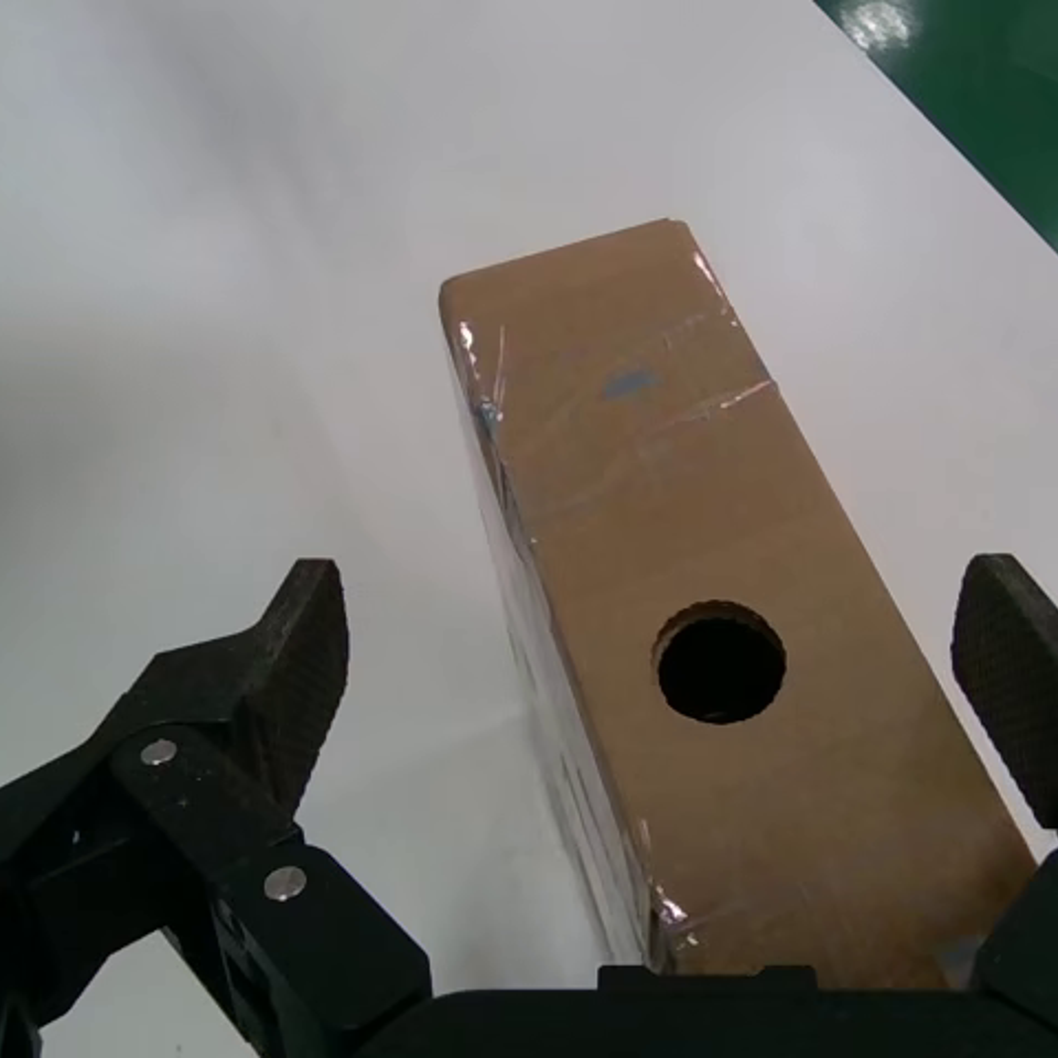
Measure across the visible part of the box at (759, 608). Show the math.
Real span ≈ 4.6 cm
Edge pixels: (573, 680), (873, 565)
Span in the image = √((873 - 573)² + (680 - 565)²) = 321 px
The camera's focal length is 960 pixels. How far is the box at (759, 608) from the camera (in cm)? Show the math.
Distance from the camera = focal length × real span / span in the image = 960 × 4.6 / 321 = 13.8 cm
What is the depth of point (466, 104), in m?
0.570
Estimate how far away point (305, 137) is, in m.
0.565
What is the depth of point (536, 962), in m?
0.346
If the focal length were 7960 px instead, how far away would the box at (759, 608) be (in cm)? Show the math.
Distance from the camera = focal length × real span / span in the image = 7960 × 4.6 / 321 = 114.1 cm
